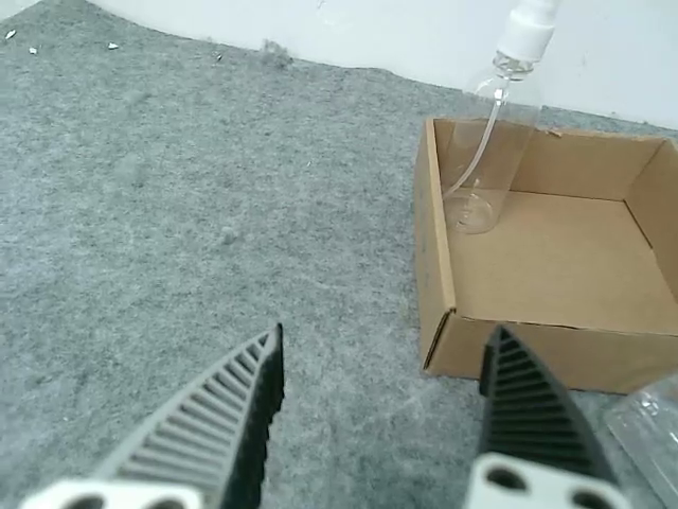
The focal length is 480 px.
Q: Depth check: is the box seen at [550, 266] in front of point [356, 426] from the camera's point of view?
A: no
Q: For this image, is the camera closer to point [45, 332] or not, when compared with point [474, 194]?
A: yes
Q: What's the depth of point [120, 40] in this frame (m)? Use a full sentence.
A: By my estimate, point [120, 40] is 0.449 meters from the camera.
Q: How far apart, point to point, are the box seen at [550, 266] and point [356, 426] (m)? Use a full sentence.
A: The direct distance between the box seen at [550, 266] and point [356, 426] works out to 0.161 meters.
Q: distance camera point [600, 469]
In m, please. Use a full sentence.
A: Point [600, 469] sits 0.076 meters from the camera.
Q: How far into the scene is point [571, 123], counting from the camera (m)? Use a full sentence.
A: The image puts point [571, 123] at a depth of 0.420 meters.
